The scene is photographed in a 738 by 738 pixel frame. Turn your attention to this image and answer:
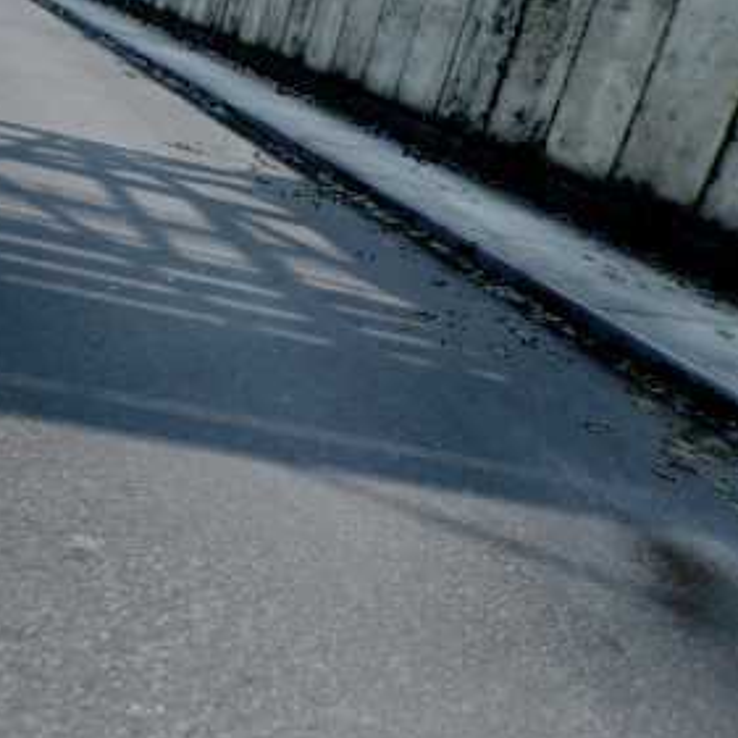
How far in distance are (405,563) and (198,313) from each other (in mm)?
2094

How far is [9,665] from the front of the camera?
7.03 ft

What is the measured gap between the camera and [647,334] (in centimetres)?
648

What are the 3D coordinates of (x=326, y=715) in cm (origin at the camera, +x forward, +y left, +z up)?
(240, 13, -90)

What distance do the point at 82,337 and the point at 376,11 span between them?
40.5ft

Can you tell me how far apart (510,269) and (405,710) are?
17.4 feet

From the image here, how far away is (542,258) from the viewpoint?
26.2ft

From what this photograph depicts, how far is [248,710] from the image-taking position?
231 cm

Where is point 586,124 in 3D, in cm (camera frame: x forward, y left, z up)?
(1060, -266, 310)

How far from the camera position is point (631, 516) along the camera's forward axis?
4.12 metres

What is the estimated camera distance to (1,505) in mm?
2657

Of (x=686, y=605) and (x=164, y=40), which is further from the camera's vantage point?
(x=164, y=40)

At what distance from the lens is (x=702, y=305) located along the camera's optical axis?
8.10m

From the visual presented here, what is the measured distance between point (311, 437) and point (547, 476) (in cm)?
117

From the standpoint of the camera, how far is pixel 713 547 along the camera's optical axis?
161 inches

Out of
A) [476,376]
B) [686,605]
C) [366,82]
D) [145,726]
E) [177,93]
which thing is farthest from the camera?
[366,82]

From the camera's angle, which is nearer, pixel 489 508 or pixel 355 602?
pixel 355 602

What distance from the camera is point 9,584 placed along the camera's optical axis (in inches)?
93.7

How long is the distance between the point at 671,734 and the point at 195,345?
256 centimetres

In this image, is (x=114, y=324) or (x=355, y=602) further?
(x=114, y=324)

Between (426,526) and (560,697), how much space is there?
31.8 inches

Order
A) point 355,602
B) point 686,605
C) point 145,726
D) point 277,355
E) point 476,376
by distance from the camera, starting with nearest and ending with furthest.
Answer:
point 145,726 → point 355,602 → point 686,605 → point 277,355 → point 476,376

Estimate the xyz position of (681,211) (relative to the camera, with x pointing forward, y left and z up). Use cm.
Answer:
(956, -334, 179)
